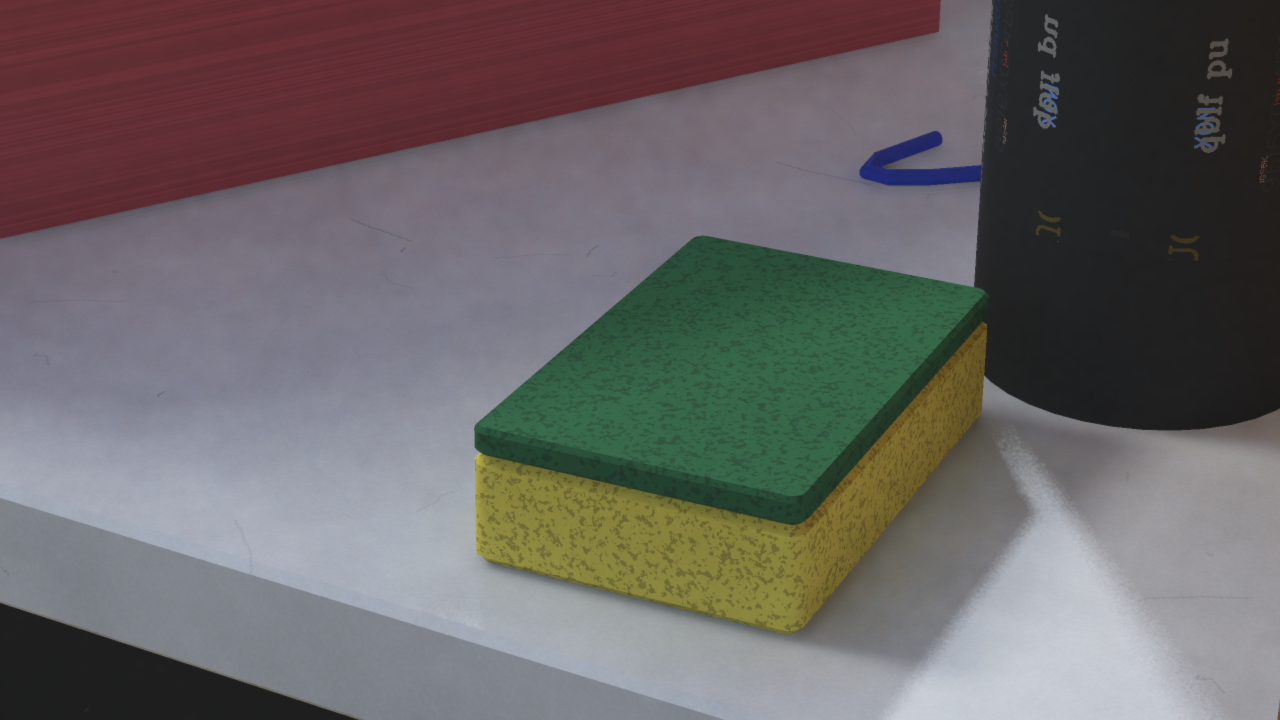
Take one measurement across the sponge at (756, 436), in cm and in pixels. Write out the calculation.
True span ≈ 9.1 cm
Endpoints: (515, 390), (932, 470)
Span in pixels = √((932 − 515)² + (470 − 390)²) = 425 px
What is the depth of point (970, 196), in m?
0.77
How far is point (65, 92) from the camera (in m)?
0.73
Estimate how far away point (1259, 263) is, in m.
0.64
